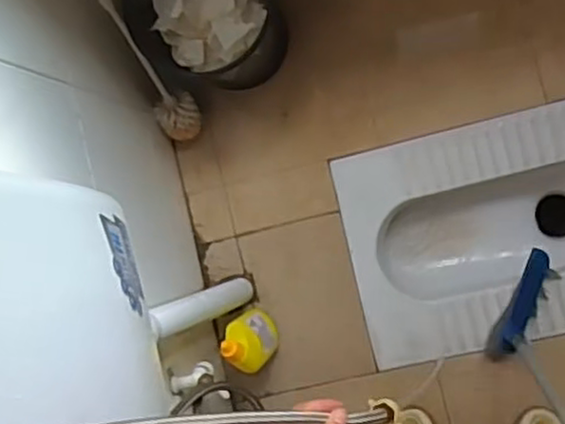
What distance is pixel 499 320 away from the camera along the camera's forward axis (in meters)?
1.148

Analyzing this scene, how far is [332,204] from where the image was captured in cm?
121.3

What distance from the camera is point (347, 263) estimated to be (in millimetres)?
1205

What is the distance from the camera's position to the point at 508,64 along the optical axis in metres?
1.170

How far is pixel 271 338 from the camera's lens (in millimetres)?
1160

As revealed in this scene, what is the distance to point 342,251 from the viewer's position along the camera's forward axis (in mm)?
1209

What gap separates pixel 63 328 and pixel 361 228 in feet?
2.329

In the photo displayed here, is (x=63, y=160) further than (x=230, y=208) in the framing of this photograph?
No

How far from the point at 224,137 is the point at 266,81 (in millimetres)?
125

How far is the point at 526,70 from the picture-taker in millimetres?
1163

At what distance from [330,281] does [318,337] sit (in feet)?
0.322

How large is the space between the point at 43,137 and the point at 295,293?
550 mm

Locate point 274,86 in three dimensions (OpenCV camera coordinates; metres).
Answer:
(-0.011, -0.222, 1.225)

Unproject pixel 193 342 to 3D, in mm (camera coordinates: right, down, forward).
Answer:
(-145, 214, 1151)

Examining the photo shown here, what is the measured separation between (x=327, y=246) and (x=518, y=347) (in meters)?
0.360

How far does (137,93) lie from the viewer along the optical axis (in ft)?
3.782

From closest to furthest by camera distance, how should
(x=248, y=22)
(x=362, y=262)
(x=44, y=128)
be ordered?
(x=44, y=128) < (x=248, y=22) < (x=362, y=262)

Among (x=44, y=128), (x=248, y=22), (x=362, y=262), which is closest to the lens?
(x=44, y=128)

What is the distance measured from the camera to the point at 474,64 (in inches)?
46.63

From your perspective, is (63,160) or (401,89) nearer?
(63,160)

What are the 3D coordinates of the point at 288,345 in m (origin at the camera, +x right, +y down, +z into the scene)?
(0.012, 0.234, 1.222)

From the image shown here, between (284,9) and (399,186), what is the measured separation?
1.218 ft
